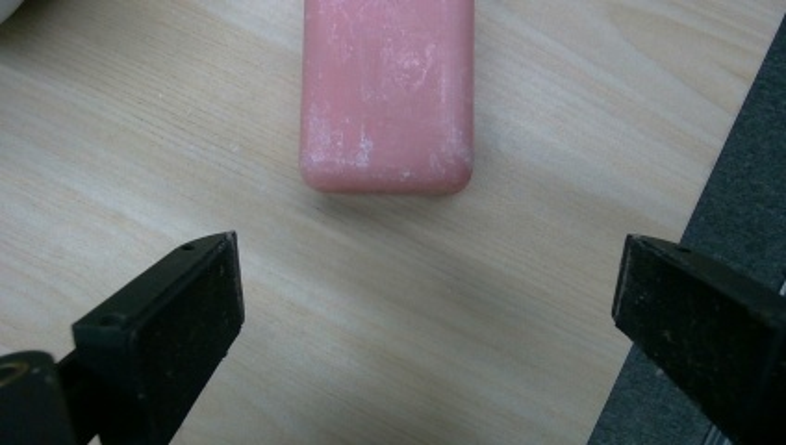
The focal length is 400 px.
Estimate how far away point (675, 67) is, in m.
0.146
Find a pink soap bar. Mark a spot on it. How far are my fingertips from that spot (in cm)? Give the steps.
Where the fingertips would meet: at (424, 245), depth ≈ 11.2 cm
Pink soap bar: at (386, 112), depth ≈ 11.6 cm
Forward = object depth - fingertip depth = 11.6 - 11.2 = 0.4 cm
Right of the fingertips ≈ -1.0 cm
Down from the fingertips ≈ -3.8 cm
Total distance = √(forward² + right² + down²) = √(0.4² + (-1.0)² + (-3.8)²) = 3.9 cm
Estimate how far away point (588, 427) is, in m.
0.141
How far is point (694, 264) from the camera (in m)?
0.075
